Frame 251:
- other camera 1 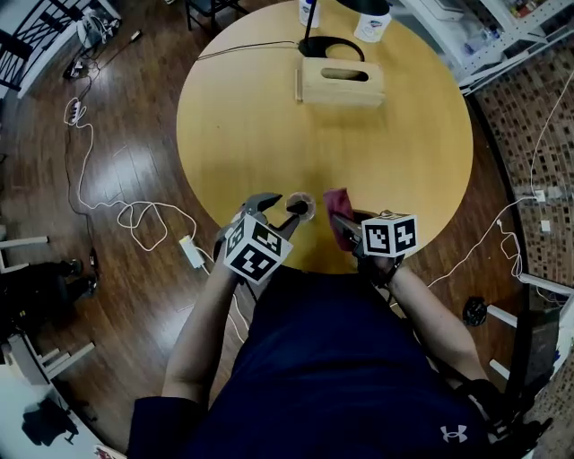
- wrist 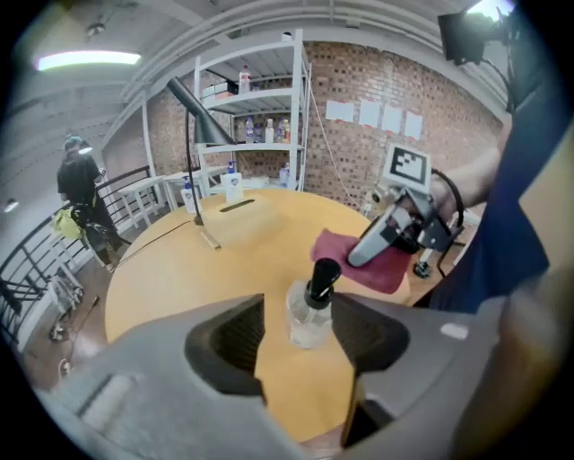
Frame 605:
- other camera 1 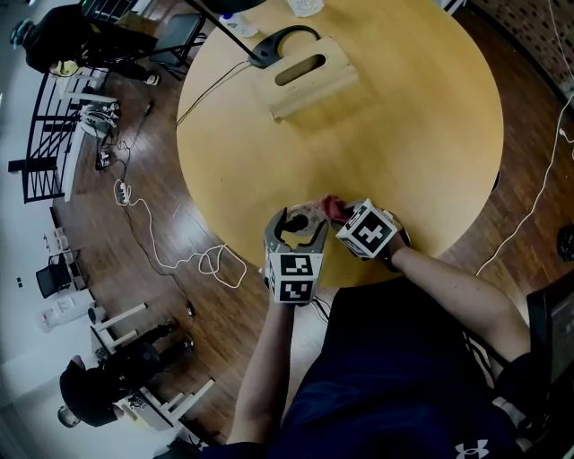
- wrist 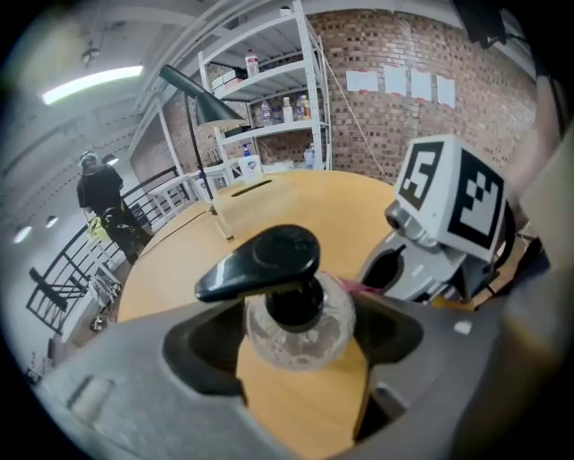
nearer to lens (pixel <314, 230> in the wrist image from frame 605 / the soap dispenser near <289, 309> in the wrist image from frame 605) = soap dispenser near <289, 309> in the wrist image from frame 605
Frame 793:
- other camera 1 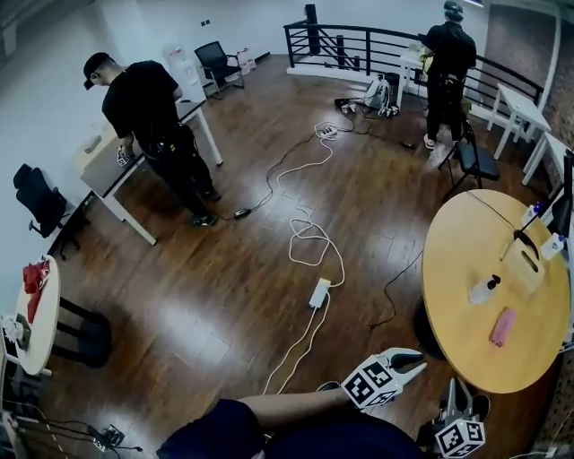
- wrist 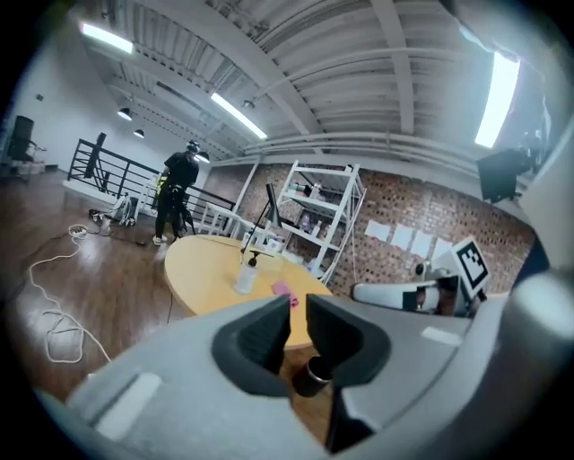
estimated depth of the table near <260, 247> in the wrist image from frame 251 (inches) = 14
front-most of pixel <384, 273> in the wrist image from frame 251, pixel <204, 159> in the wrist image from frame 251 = pixel <384, 273> in the wrist image from frame 251
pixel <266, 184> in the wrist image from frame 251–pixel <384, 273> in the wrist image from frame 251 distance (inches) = 54
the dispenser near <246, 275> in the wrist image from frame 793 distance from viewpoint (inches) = 18
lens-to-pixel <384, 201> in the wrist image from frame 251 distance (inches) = 8
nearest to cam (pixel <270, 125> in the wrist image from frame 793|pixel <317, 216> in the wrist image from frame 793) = pixel <317, 216> in the wrist image from frame 793
